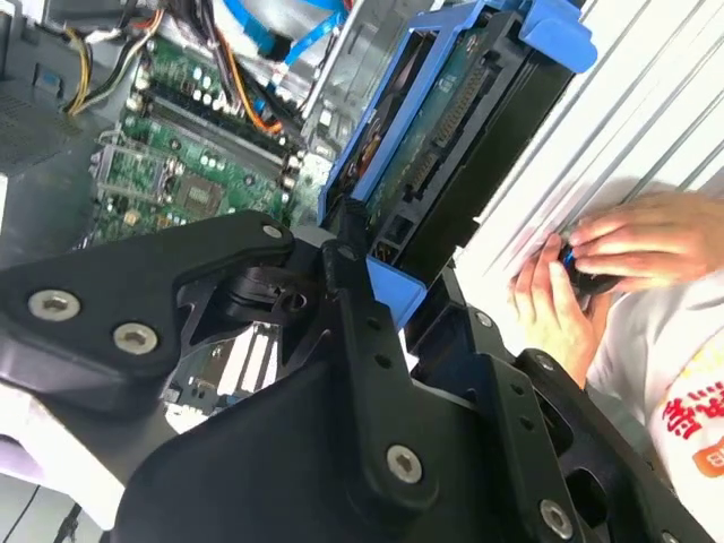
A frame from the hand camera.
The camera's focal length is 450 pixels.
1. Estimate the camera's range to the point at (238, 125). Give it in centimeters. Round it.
About 40cm from the camera.
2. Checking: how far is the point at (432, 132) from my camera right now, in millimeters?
Estimated at 118mm.
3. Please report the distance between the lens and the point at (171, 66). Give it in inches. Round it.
I'd say 15in.
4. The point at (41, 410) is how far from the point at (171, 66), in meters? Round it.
That's roughly 0.40m.
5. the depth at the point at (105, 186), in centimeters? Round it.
43cm, roughly.
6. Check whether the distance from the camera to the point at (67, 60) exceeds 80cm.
No.
